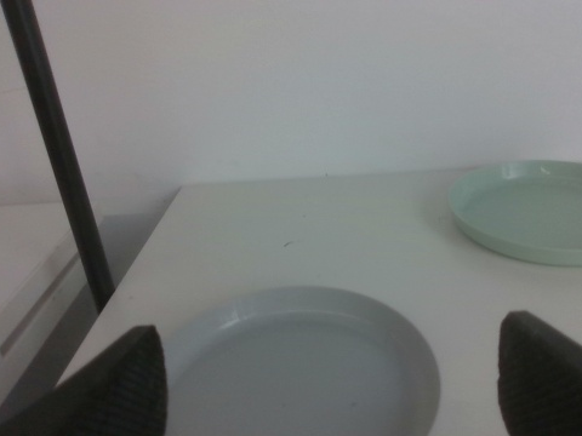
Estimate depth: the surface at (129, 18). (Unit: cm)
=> From the lens, the surface at (129, 18) is about 60 cm away.
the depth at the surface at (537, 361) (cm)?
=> In camera coordinates, the surface at (537, 361) has a depth of 10 cm.
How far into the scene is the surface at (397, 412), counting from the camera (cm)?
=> The depth at the surface at (397, 412) is 33 cm.
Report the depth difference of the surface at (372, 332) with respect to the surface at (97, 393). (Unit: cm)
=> The extra depth of the surface at (372, 332) over the surface at (97, 393) is 31 cm.
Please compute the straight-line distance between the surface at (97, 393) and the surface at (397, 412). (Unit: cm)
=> The actual distance between the surface at (97, 393) and the surface at (397, 412) is close to 27 cm.
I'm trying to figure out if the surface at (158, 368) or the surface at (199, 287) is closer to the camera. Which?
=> Weighing the surface at (158, 368) against the surface at (199, 287) for camera distance, the nearer is the surface at (158, 368).
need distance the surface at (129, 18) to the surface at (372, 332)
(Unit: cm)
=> The distance of the surface at (129, 18) from the surface at (372, 332) is about 43 cm.
